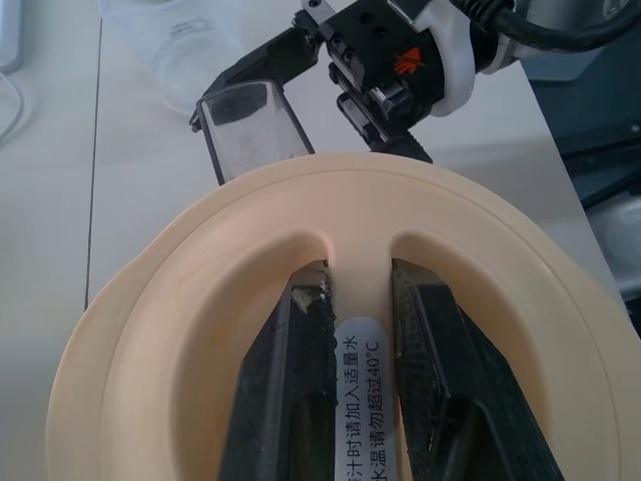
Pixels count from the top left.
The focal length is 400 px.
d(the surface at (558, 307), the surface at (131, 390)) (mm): 102
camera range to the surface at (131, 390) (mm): 87
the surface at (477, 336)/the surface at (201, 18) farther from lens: surface at (201, 18)
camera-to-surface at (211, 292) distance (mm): 96
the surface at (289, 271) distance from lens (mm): 110
